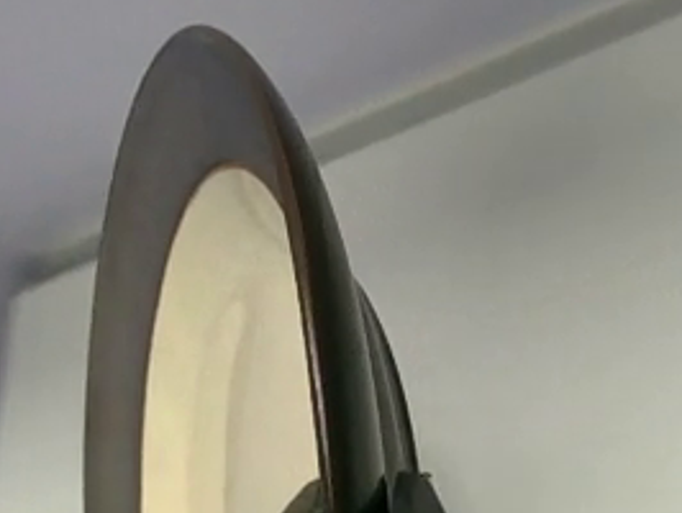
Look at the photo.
Q: Is the surface at [570, 483] more remote from the camera than the surface at [424, 257]? Return a boolean.
A: false
Q: Is the surface at [124, 224] more distant from the camera than 540 millimeters? Return a boolean.
A: false
Q: Hey, which is nearer the camera, the surface at [6, 109] or the surface at [524, 250]? Reply in plain English.
A: Depth-wise, of the surface at [6, 109] and the surface at [524, 250], the nearer is the surface at [524, 250].
Q: Please estimate how far the surface at [124, 224] lies from the surface at [565, 329]. Measure in mm. Reply in plain English.
A: The Euclidean distance from the surface at [124, 224] to the surface at [565, 329] measures 329 millimeters.
Q: what is distance of the surface at [483, 173] to the camera
Measure in mm. Reply in plain English.
A: The camera is separated from the surface at [483, 173] by 619 millimeters.
Q: What's the depth to the surface at [565, 329]? Measure in mm. Reply in plain English.
A: The camera sees the surface at [565, 329] at a depth of 532 millimeters.
Q: Distance between the surface at [424, 257] and the surface at [570, 483] please
Measure in mm. Reply in plain English.
A: Measured in 3D, the distance from the surface at [424, 257] to the surface at [570, 483] is 184 millimeters.
